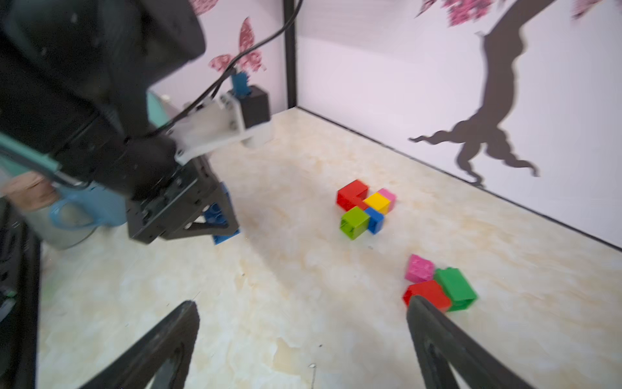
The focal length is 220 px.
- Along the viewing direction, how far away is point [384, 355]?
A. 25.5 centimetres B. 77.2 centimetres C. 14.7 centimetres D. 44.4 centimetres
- A
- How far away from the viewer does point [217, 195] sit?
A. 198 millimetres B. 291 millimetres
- A
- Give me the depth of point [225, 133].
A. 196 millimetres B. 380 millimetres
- A
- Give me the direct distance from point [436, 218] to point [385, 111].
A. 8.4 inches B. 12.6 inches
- B
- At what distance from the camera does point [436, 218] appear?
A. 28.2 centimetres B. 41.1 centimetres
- B
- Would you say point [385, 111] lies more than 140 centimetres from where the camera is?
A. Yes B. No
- B
